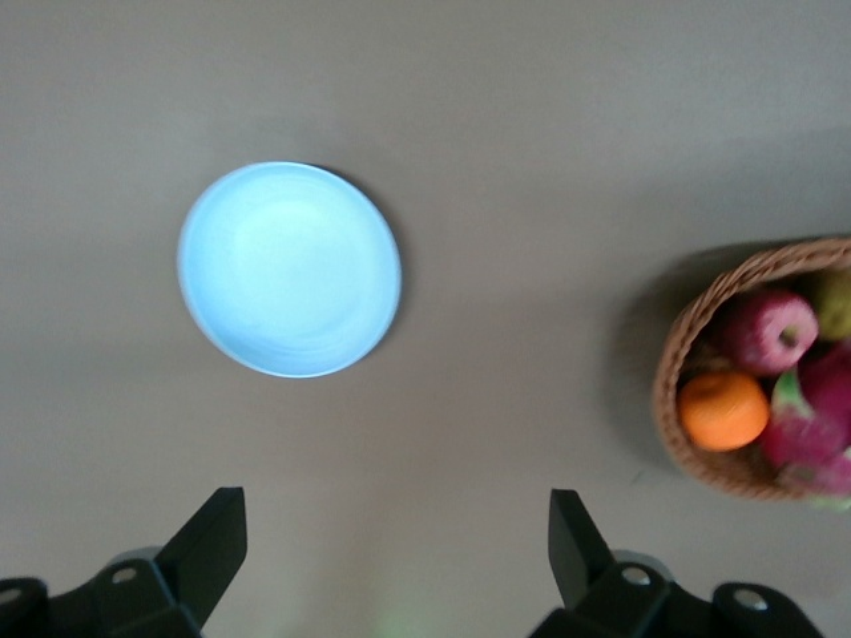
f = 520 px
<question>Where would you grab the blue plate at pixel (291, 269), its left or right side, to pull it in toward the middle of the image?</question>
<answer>right</answer>
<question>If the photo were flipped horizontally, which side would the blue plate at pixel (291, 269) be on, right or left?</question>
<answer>right</answer>
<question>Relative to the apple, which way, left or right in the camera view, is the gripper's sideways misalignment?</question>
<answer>left</answer>
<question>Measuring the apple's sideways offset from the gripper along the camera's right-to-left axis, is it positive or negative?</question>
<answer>negative</answer>
